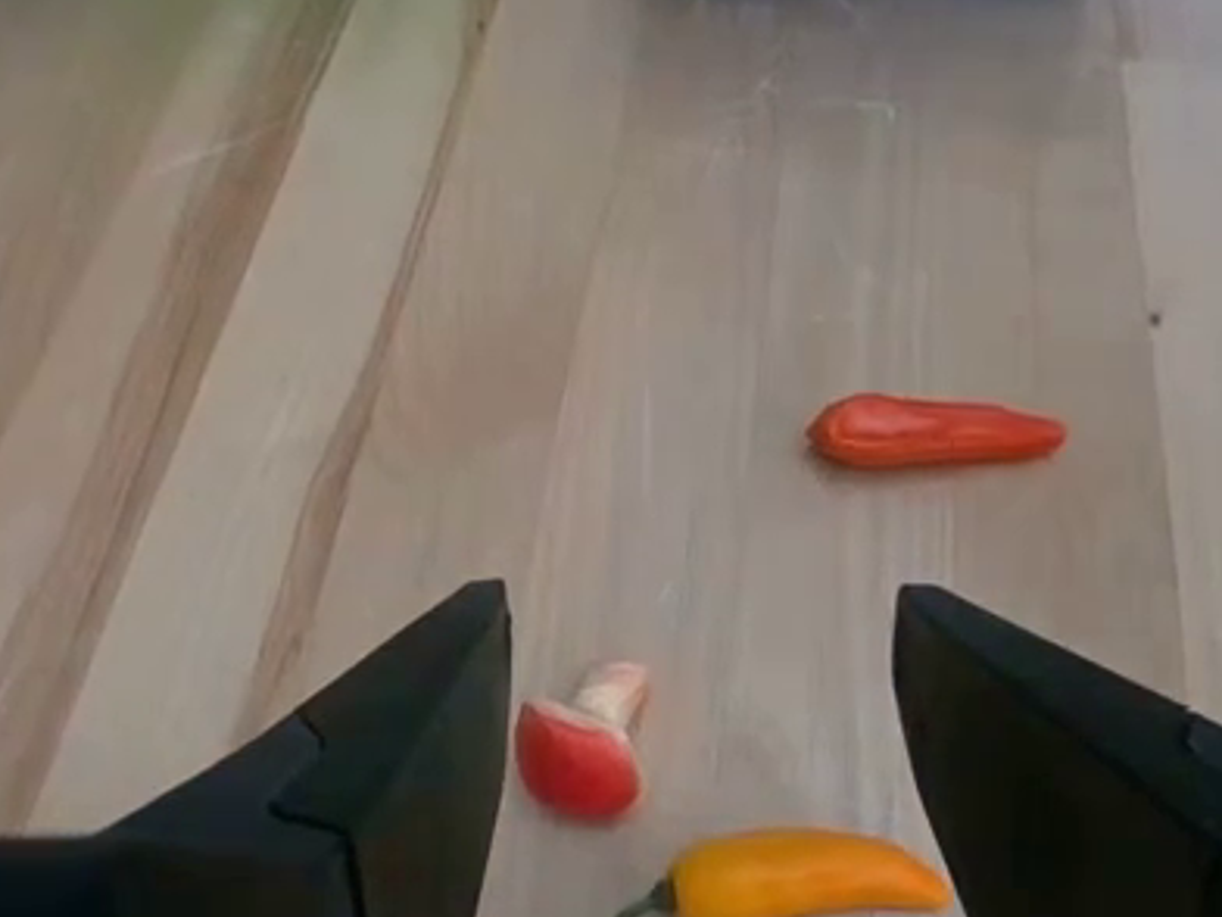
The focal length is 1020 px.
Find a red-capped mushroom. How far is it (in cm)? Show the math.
Position in the image: (575, 734)
Opposite edges: (575, 815), (583, 678)
Size in pixels = √((583 − 575)² + (815 − 678)²) = 137 px
Real size ≈ 2.6 cm
Distance = focal length × real size ÷ size in pixels = 1020 × 2.6 ÷ 137 = 19.4 cm
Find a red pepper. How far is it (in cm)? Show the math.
Position in the image: (877, 431)
Opposite edges: (808, 430), (1064, 430)
Size in pixels = 1064 − 808 = 256 px
Real size ≈ 5.8 cm
Distance = focal length × real size ÷ size in pixels = 1020 × 5.8 ÷ 256 = 23.1 cm
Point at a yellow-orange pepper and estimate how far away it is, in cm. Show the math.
Position in the image: (762, 878)
Opposite edges: (645, 897), (917, 861)
Size in pixels = √((917 − 645)² + (897 − 861)²) = 274 px
Real size ≈ 5.1 cm
Distance = focal length × real size ÷ size in pixels = 1020 × 5.1 ÷ 274 = 19.0 cm
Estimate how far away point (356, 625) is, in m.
0.22
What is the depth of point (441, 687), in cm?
7.9
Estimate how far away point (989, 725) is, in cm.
8.3
